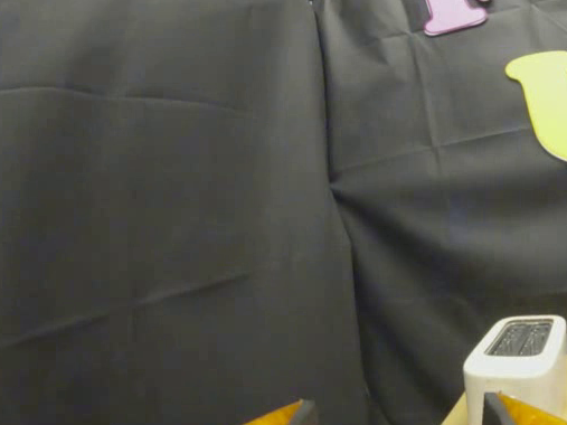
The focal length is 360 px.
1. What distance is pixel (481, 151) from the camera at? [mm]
689
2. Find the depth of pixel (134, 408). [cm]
51
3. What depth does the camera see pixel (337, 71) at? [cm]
98
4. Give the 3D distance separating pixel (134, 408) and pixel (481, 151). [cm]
91
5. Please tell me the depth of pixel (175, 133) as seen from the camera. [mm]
686
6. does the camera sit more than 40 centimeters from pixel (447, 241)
Yes.
